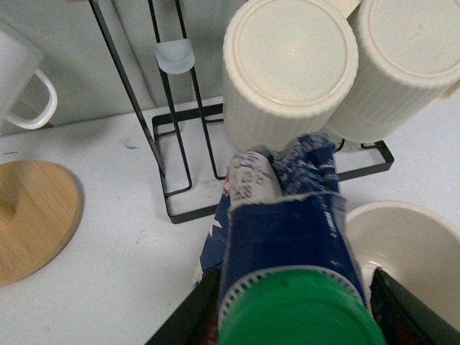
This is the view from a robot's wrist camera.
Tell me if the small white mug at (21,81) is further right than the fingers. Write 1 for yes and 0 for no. 0
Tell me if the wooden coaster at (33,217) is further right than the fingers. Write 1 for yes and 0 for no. 0
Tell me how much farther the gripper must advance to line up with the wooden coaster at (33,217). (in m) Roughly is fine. Estimated 0.16 m.
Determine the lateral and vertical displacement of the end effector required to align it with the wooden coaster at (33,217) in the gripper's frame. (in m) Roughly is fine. Go 0.21 m left and 0.09 m down.
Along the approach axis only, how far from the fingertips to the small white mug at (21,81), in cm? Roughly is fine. 15 cm more.
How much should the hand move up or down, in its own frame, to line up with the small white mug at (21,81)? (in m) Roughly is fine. Go 0.03 m up.
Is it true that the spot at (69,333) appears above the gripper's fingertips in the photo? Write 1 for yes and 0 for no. 0.
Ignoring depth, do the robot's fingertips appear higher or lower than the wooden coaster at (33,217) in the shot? The robot's fingertips are lower in the shot.
